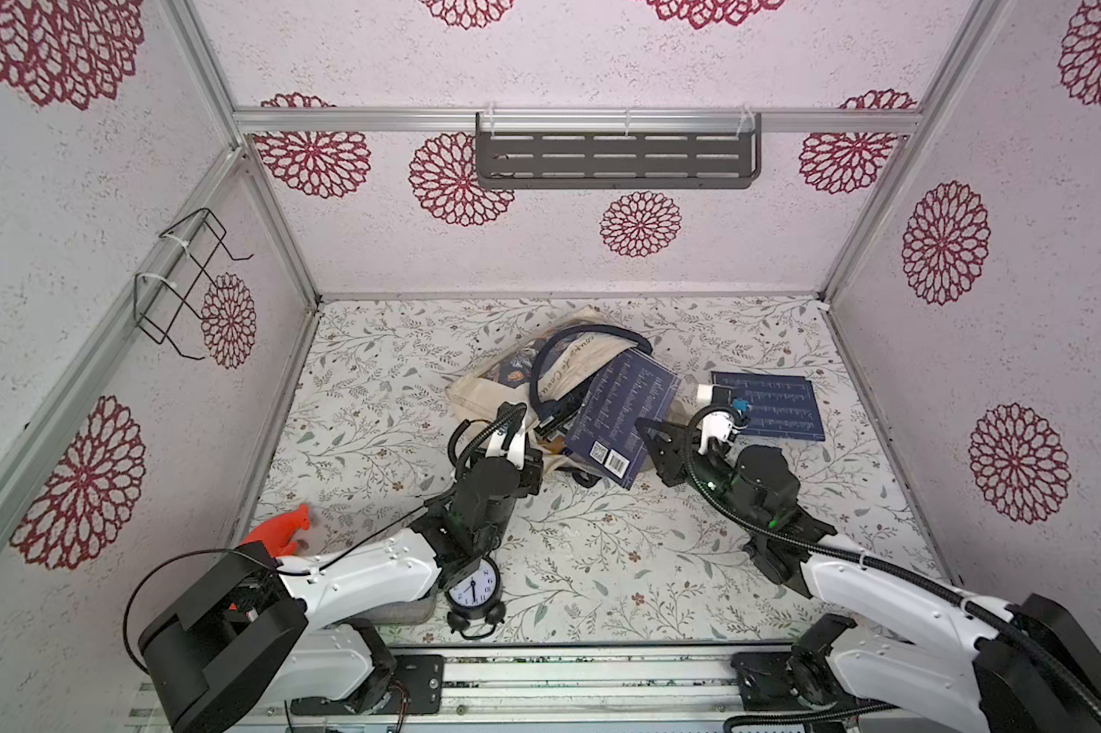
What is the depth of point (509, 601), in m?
0.829
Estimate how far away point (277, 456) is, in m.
0.984
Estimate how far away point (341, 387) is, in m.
1.083
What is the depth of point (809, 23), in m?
0.842
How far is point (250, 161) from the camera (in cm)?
98.2
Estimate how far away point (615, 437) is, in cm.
80.6
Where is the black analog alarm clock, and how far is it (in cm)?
(473, 604), 80.1 cm
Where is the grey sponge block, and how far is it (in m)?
(405, 614), 0.783 m
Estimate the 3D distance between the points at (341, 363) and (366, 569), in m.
0.670
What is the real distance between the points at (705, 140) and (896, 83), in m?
0.316
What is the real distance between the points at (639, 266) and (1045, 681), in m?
0.950
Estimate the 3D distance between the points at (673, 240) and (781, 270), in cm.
27.6
